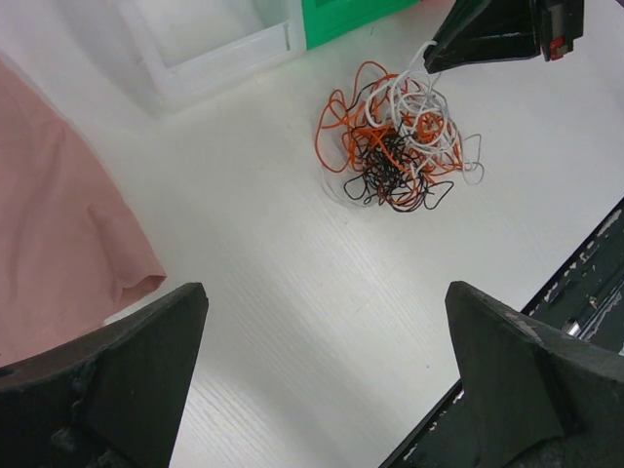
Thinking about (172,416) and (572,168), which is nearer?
(172,416)

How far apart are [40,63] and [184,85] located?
0.110 metres

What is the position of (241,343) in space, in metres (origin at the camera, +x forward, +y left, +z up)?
(0.342, 0.057, -0.088)

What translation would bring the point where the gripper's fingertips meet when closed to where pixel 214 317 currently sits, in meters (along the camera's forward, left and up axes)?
(0.188, 0.081, -0.047)

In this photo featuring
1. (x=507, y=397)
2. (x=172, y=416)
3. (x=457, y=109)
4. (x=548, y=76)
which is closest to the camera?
(x=507, y=397)

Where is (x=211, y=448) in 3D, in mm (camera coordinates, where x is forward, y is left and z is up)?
(332, 79, -169)

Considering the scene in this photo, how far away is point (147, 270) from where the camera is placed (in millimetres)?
295

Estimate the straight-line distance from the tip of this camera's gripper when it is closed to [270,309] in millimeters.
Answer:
208

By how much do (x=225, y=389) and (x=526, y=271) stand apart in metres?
0.311

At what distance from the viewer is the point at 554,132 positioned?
1.434ft

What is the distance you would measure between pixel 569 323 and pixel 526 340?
16.40 inches

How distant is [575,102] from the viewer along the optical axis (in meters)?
0.447

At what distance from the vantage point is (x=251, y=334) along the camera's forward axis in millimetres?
344

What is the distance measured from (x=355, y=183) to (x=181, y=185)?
0.146m

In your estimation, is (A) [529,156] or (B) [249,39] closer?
(B) [249,39]

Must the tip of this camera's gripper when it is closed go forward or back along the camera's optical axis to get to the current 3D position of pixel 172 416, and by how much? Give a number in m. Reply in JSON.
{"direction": "back", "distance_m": 0.033}

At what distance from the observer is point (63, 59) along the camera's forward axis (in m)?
0.318

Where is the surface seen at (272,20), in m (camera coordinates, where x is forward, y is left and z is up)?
(0.346, 0.032, 0.175)

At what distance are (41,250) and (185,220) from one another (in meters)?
0.097

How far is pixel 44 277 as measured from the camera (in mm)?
286

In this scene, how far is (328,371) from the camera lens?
0.360 m

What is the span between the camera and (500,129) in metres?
0.419

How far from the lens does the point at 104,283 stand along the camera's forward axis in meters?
0.297

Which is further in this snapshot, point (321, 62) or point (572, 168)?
point (572, 168)

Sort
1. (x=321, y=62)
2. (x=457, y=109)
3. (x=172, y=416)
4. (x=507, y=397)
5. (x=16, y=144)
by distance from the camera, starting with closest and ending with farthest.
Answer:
(x=507, y=397) < (x=172, y=416) < (x=16, y=144) < (x=321, y=62) < (x=457, y=109)

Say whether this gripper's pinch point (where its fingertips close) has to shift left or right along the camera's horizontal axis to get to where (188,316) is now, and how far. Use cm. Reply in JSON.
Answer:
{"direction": "left", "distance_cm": 4.2}

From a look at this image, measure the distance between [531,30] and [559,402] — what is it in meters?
0.277
